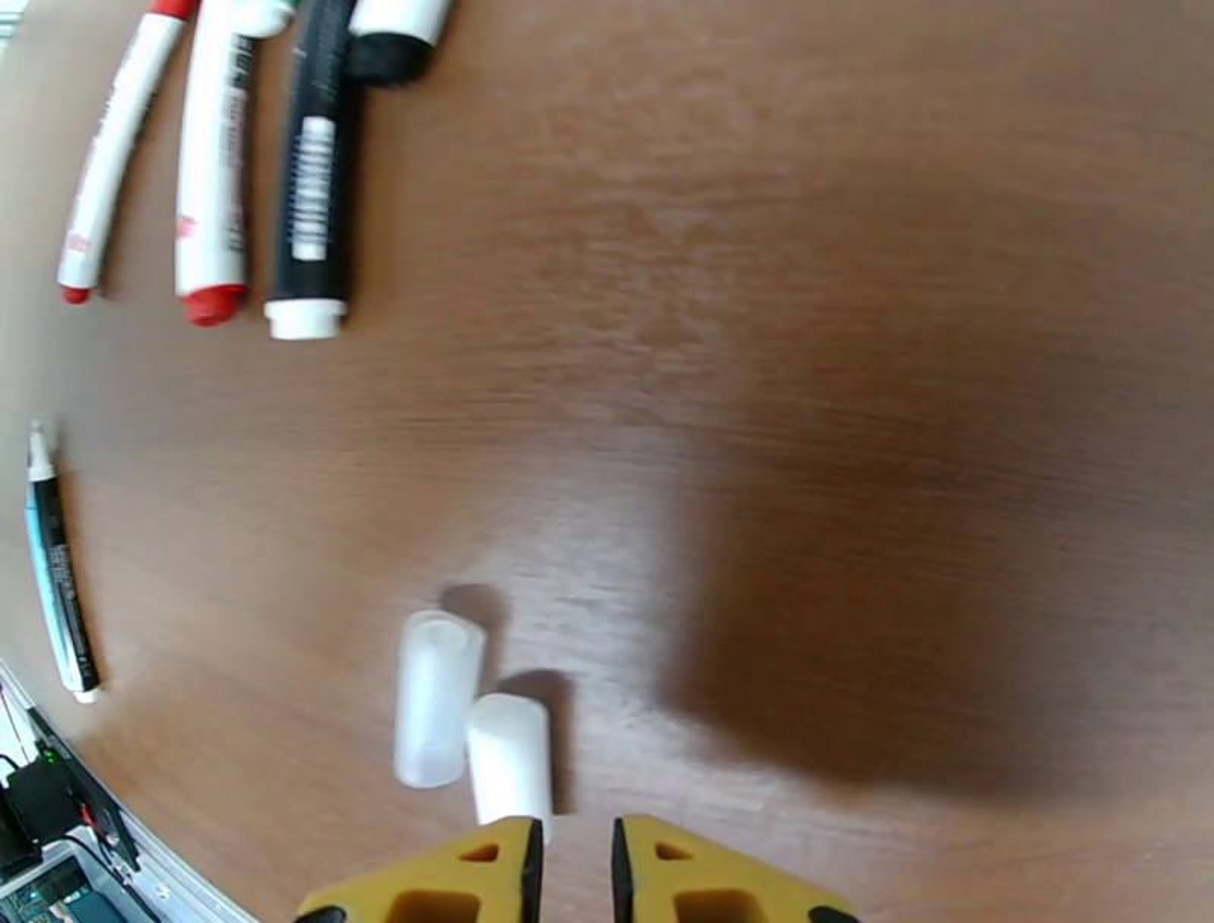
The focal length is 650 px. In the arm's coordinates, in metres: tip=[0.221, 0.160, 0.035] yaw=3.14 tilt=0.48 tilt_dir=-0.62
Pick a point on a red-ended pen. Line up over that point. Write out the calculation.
Red-ended pen: pixel (90, 233)
Where the gripper would land: (660, 743)
Error right in the picture ≈ -0.187 m
Error up in the picture ≈ 0.130 m
Picture right, in the arm's axes = (cos(yaw), sin(yaw)) = (cos(3.14), sin(3.14)) = (-1.000, 0.002)
Picture up, in the arm's axes = (-sin(yaw), cos(yaw)) = (-0.002, -1.000)
Move = error right * picture right + error up * picture up = -0.187 * (-1.000, 0.002) + 0.130 * (-0.002, -1.000) = (0.187, -0.130) m
New position = tip + move = (0.221, 0.160) + (0.187, -0.130) = (0.408, 0.030) m
Length of the move = sqrt(0.187^2 + (-0.130)^2) = 0.228 m
Lined up to begin with (within 0.02 m)? 0.228 >= 0.02, so no
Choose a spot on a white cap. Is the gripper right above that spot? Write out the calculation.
White cap: pixel (440, 642)
Where the gripper would land: (660, 743)
Error right in the picture ≈ -0.042 m
Error up in the picture ≈ 0.018 m
Picture right, in the arm's axes = (cos(yaw), sin(yaw)) = (cos(3.14), sin(3.14)) = (-1.000, 0.002)
Picture up, in the arm's axes = (-sin(yaw), cos(yaw)) = (-0.002, -1.000)
Move = error right * picture right + error up * picture up = -0.042 * (-1.000, 0.002) + 0.018 * (-0.002, -1.000) = (0.042, -0.018) m
New position = tip + move = (0.221, 0.160) + (0.042, -0.018) = (0.263, 0.142) m
Length of the move = sqrt(0.042^2 + (-0.018)^2) = 0.046 m
Lined up (within 0.02 m)? 0.046 >= 0.02, so no
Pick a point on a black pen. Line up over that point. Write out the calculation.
Black pen: pixel (69, 652)
Where the gripper would land: (660, 743)
Error right in the picture ≈ -0.282 m
Error up in the picture ≈ -0.041 m, after correcting for the viewing angle (in raw pixels, the point is above the landing spot)
Picture right, in the arm's axes = (cos(yaw), sin(yaw)) = (cos(3.14), sin(3.14)) = (-1.000, 0.002)
Picture up, in the arm's axes = (-sin(yaw), cos(yaw)) = (-0.002, -1.000)
Move = error right * picture right + error up * picture up = -0.282 * (-1.000, 0.002) + (-0.041) * (-0.002, -1.000) = (0.282, 0.040) m
New position = tip + move = (0.221, 0.160) + (0.282, 0.040) = (0.503, 0.200) m
Length of the move = sqrt(0.282^2 + 0.040^2) = 0.285 m
Lined up to begin with (within 0.02 m)? 0.285 >= 0.02, so no
